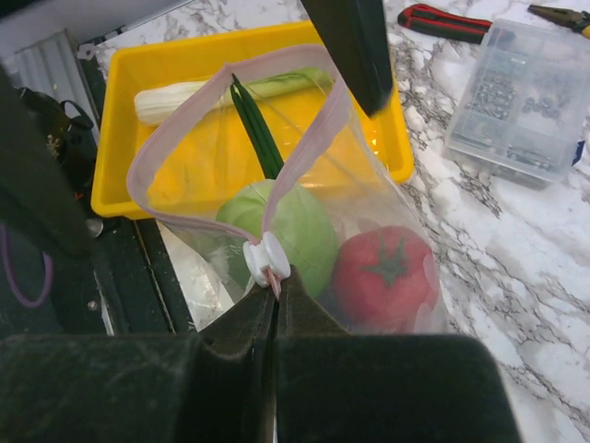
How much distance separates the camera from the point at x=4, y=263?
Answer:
Roughly 469 mm.
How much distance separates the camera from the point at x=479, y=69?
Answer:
Roughly 475 mm.
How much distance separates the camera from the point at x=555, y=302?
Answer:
Roughly 388 mm.
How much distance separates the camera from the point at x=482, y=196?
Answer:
Roughly 436 mm.
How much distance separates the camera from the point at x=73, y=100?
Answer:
Roughly 559 mm.
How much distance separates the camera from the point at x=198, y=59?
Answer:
Roughly 505 mm.
